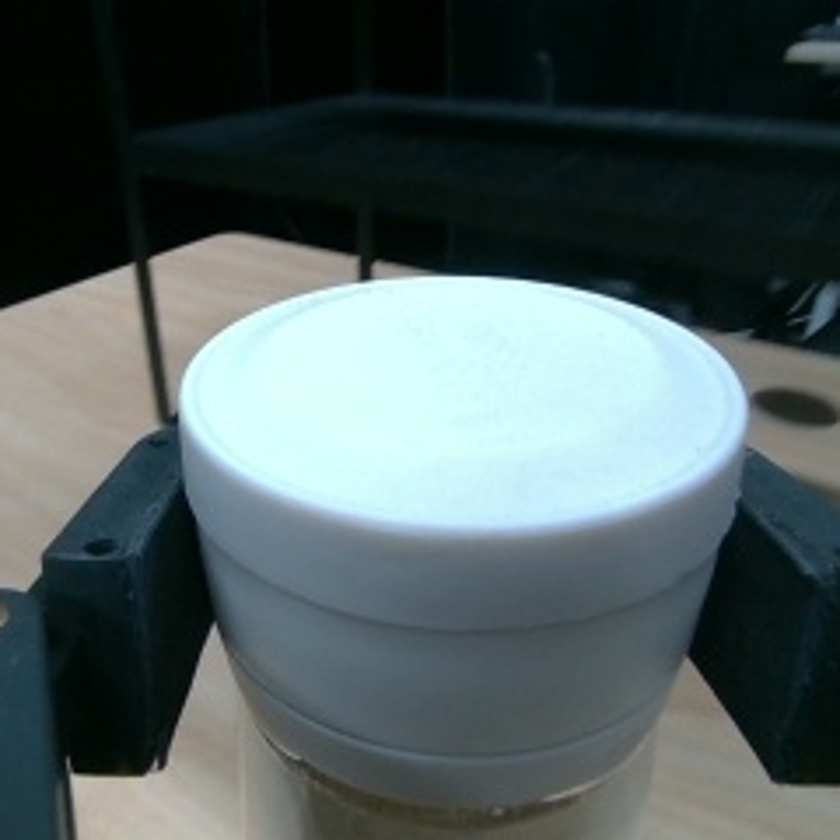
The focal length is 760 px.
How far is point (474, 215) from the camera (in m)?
0.25
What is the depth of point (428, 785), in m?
0.07
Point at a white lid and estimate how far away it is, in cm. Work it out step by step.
Location: (460, 432)
Endpoints: (187, 453), (740, 453)
Span in the image = 740 − 187 = 553 px
Real span ≈ 5.1 cm
Depth = focal length × real span ÷ span in the image = 760 × 5.1 ÷ 553 = 7.0 cm
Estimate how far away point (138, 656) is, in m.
0.07
